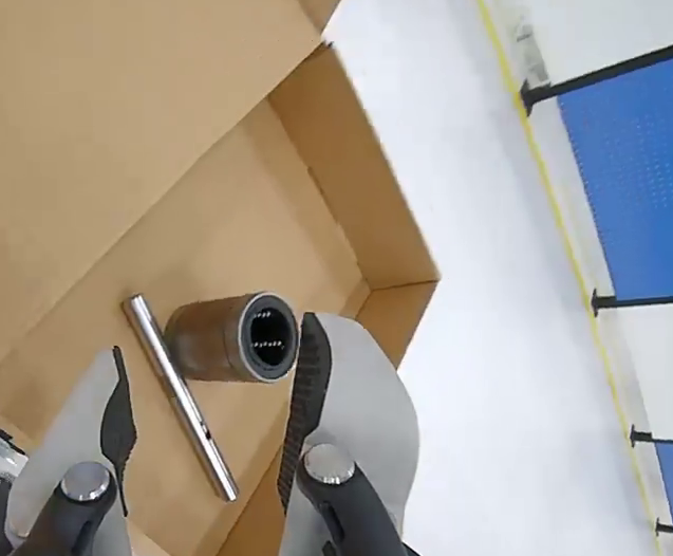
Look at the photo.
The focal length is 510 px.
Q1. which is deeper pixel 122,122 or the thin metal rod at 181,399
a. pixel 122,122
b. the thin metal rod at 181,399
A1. b

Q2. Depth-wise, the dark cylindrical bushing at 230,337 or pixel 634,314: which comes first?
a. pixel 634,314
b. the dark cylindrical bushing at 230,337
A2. b

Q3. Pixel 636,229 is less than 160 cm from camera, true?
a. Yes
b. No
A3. b

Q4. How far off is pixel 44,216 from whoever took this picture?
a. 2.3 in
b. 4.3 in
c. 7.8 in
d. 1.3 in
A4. c

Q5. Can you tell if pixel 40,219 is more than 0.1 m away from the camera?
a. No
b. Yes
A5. b

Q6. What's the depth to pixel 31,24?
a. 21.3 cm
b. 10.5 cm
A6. a

